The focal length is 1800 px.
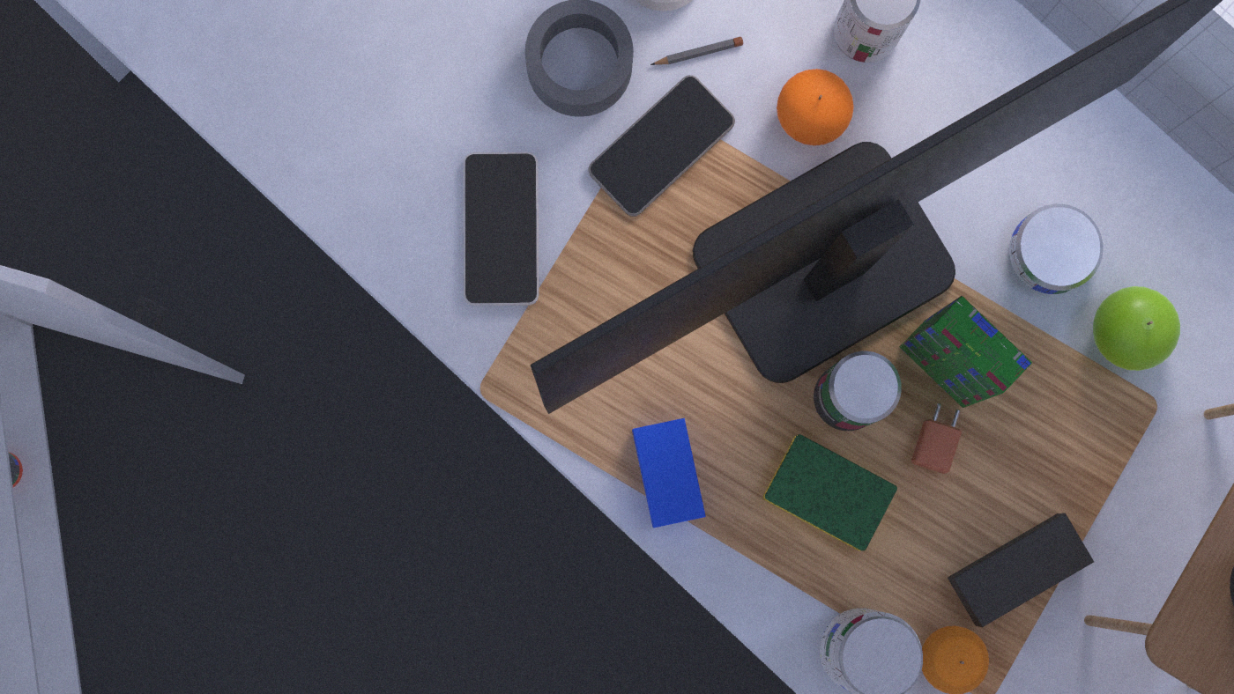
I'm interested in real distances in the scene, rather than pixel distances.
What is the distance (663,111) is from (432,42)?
24.0cm

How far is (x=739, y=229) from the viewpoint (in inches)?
69.10

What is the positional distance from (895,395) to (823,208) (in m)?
0.41

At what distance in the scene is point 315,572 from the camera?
2.60 m

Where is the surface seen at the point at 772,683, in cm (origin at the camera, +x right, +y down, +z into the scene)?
(22.4, 48.6, 259.3)

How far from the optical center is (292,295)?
2.64 m

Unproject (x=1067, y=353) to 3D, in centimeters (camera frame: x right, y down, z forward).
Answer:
(44.0, 0.6, 175.7)

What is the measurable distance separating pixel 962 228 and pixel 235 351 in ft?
4.11

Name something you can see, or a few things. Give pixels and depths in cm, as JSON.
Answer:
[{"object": "sponge", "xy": [829, 492], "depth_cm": 171.2}, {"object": "pencil", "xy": [701, 51], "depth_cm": 177.8}]

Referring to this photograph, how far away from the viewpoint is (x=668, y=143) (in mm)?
1765

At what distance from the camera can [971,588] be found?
66.84 inches

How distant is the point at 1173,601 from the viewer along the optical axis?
4.898ft

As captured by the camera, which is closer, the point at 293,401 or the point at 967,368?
the point at 967,368

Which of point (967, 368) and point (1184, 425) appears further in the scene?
point (1184, 425)

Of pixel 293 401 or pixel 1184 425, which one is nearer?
pixel 1184 425

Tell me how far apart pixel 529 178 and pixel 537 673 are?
1.05m

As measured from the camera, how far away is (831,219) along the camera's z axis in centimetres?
135.5

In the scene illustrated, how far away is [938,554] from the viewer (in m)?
1.73
